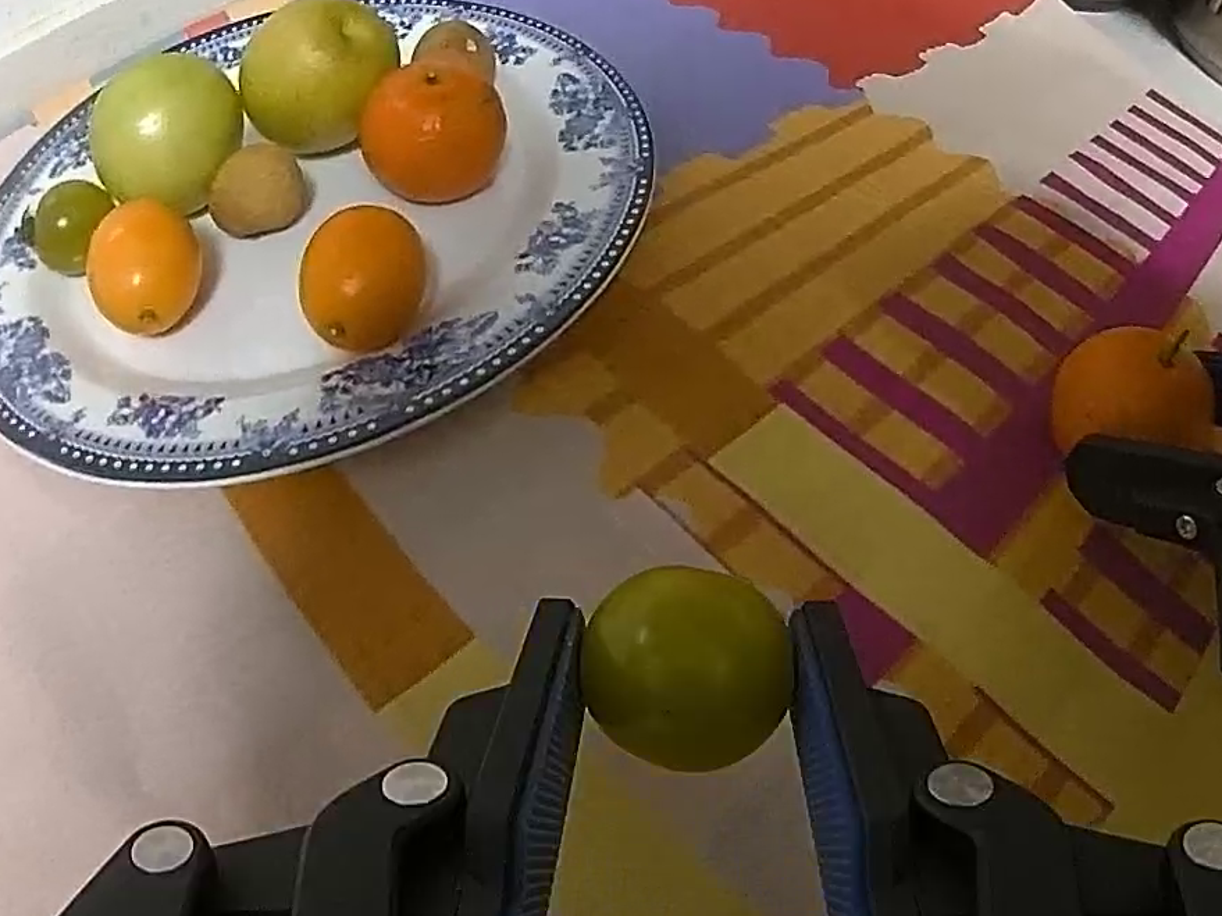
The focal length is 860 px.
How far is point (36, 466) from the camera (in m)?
0.168
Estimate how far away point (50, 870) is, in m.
0.113
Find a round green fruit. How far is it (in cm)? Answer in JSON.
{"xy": [683, 667], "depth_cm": 10.3}
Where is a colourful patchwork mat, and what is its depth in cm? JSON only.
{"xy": [0, 715], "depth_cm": 13.0}
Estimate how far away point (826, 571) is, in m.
0.172
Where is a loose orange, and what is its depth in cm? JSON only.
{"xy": [1126, 382], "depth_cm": 17.1}
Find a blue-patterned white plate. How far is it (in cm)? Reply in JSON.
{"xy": [555, 282], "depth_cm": 20.2}
